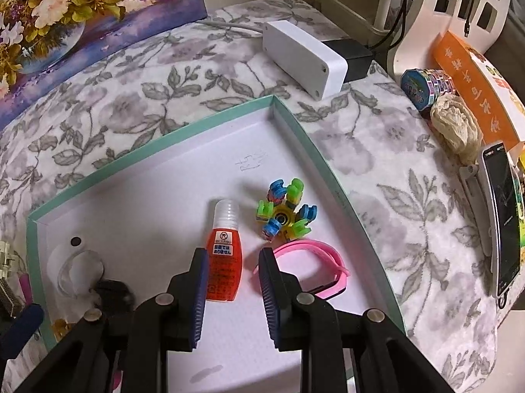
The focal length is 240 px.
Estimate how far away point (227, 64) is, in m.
0.260
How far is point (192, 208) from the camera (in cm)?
19.6
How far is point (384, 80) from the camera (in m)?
0.227
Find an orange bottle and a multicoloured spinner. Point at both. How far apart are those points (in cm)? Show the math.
Orange bottle: pixel (224, 261), depth ≈ 15.7 cm
Multicoloured spinner: pixel (284, 215), depth ≈ 15.6 cm
Difference across the image ≈ 5.1 cm
Depth difference = 15.7 − 15.6 = 0.1 cm
Straight-line distance = √(difference across the image² + depth difference²) = √(5.1² + 0.1²) = 5.1 cm
